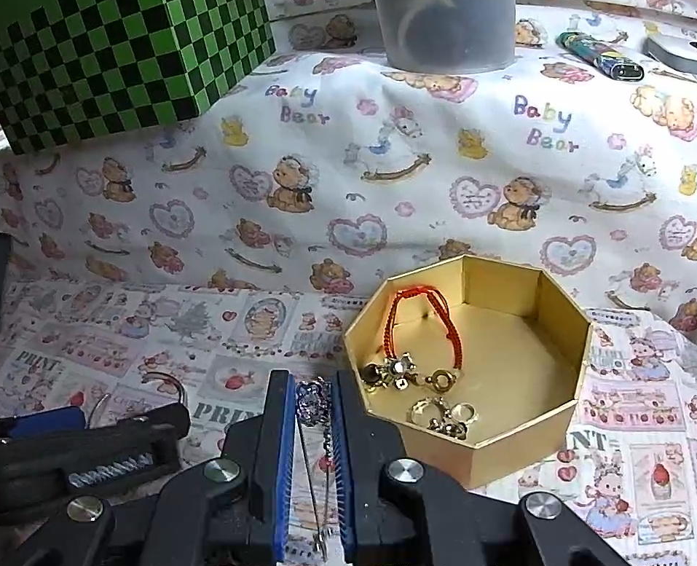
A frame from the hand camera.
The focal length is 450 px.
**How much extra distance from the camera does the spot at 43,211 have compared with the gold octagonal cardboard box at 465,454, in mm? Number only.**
145

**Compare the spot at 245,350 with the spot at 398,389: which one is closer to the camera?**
spot at 398,389

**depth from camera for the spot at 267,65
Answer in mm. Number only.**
275

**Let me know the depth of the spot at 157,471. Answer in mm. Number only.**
151

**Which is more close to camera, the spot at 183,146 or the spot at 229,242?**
spot at 183,146

